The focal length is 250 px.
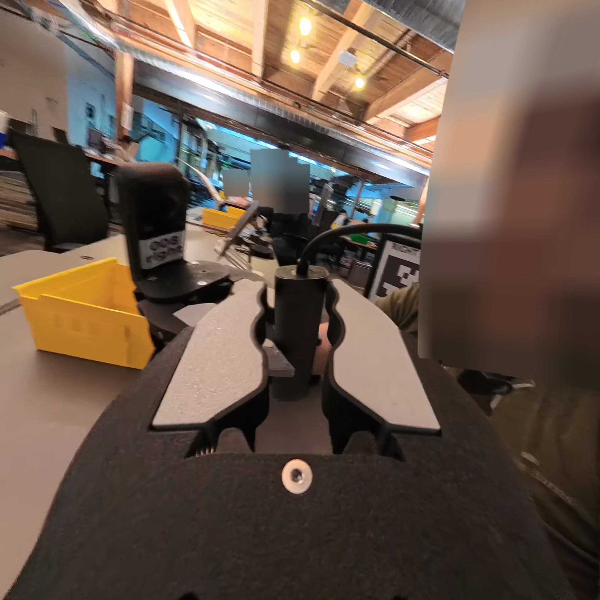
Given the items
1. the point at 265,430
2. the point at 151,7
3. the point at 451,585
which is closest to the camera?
the point at 451,585

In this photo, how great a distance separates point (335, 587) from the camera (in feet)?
0.122

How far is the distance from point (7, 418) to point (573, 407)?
602 millimetres

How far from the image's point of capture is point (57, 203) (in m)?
1.096

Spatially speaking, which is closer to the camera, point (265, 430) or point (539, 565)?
point (539, 565)

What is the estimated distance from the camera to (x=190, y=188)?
7.63 inches

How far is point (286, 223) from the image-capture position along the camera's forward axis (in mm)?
2226

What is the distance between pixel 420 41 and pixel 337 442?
4.856m

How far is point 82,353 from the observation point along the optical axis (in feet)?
1.266

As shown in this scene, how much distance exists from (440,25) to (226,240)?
2.631 meters

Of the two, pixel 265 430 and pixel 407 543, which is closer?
pixel 407 543

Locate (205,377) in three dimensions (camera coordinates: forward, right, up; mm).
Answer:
(74, -28, -23)

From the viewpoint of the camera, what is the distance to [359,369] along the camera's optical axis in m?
0.078

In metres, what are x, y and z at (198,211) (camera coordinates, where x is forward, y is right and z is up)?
(2.559, -1.028, 0.900)

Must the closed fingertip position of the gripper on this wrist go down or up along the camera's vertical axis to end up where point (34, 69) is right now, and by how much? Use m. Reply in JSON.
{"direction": "up", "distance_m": 4.184}

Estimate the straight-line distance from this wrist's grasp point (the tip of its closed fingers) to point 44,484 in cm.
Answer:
31.7

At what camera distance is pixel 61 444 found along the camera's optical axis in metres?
0.273

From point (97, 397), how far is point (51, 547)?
0.383m

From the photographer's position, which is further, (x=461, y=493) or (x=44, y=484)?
(x=44, y=484)

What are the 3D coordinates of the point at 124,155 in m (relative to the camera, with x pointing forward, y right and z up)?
(3.759, -2.620, 2.158)

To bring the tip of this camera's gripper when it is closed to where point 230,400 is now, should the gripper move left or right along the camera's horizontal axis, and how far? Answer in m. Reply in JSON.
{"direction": "left", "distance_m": 0.018}

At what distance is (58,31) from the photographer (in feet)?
14.931

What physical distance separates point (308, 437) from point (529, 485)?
24.9cm

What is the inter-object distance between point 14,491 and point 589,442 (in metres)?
0.529

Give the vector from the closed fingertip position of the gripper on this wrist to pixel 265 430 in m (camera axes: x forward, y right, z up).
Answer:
(0.221, -0.050, -0.198)

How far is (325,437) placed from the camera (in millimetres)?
386

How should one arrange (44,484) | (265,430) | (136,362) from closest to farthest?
(44,484), (265,430), (136,362)
